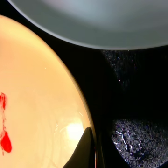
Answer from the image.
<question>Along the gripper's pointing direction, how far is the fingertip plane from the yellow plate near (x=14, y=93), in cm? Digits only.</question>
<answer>2.4</answer>
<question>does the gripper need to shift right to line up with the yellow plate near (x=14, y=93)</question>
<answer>No.</answer>
